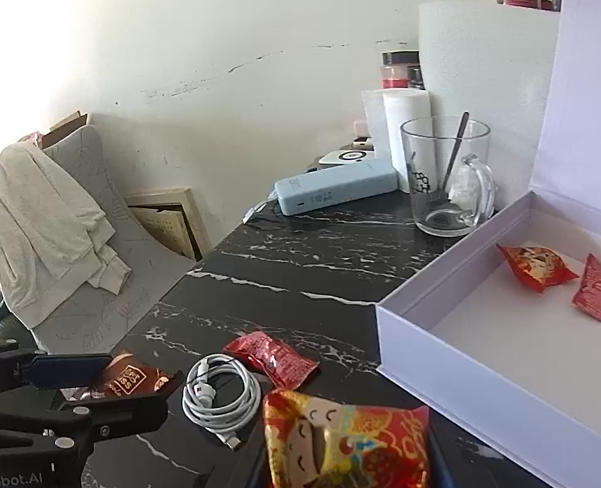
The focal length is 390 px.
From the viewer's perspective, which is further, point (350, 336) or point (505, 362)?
point (350, 336)

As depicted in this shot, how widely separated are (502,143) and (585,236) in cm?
13.0

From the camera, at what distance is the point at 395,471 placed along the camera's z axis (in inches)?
3.32

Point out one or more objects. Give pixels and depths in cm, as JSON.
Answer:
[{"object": "open white box", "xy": [414, 336], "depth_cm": 20.1}]

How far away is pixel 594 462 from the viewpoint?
0.388 ft

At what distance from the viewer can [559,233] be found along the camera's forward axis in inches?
12.13

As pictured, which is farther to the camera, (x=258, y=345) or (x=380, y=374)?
(x=258, y=345)

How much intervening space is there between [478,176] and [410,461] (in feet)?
0.90

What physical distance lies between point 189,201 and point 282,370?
2.687 ft

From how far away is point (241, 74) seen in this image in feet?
2.42

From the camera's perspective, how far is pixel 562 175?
293mm

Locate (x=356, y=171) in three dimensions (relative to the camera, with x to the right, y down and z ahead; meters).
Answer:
(0.071, -0.096, 0.500)

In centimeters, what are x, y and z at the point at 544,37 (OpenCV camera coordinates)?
(22.5, -22.4, 28.9)

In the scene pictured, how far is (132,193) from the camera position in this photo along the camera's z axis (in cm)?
111.9

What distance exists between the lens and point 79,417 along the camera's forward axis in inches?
4.89

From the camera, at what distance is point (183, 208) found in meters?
1.01

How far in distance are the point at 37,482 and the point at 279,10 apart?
0.74 metres

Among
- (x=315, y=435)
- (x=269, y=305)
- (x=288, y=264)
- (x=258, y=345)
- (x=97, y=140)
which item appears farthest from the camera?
(x=97, y=140)
